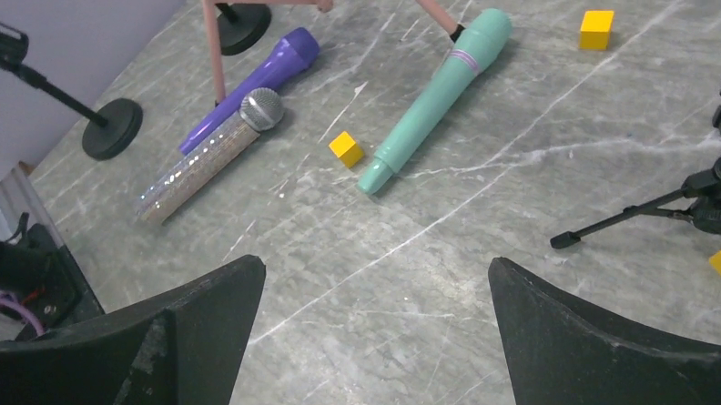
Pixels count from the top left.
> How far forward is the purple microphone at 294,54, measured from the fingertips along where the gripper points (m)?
roughly 0.409 m
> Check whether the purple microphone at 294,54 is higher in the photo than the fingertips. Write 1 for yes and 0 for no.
1
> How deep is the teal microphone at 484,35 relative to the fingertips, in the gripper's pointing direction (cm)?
roughly 32.0 cm
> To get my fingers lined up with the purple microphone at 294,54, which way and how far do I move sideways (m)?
0.118 m to the left
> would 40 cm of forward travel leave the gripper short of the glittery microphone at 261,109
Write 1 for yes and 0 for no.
0
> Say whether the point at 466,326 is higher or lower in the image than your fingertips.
lower
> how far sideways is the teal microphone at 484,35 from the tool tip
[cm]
10.3 cm to the right
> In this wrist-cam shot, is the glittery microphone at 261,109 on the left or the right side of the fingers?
left
